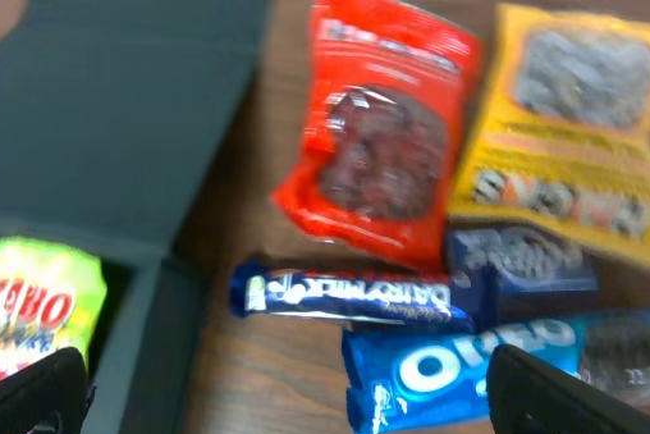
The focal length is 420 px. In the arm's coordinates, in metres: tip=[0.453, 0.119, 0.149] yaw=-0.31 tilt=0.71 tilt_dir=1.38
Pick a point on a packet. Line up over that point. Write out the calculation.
Packet: at (362, 193)
Going straight down, the gripper lands at: (308, 361)
Offset right in the image ≈ 0.033 m
Offset up in the image ≈ 0.093 m
Image right, in the arm's axes = (cos(yaw), sin(yaw)) = (cos(-0.31), sin(-0.31)) = (0.952, -0.305)
Image up, in the arm's axes = (-sin(yaw), cos(yaw)) = (0.305, 0.952)
Move = offset right × image right + offset up × image up = 0.033 × (0.952, -0.305) + 0.093 × (0.305, 0.952) = (0.060, 0.078) m
Target = tip + move = (0.453, 0.119) + (0.060, 0.078) = (0.513, 0.197) m
Distance to move = √(0.060² + 0.078²) = 0.098 m
Already lined up (within 0.02 m)? 0.098 ≥ 0.02, so no
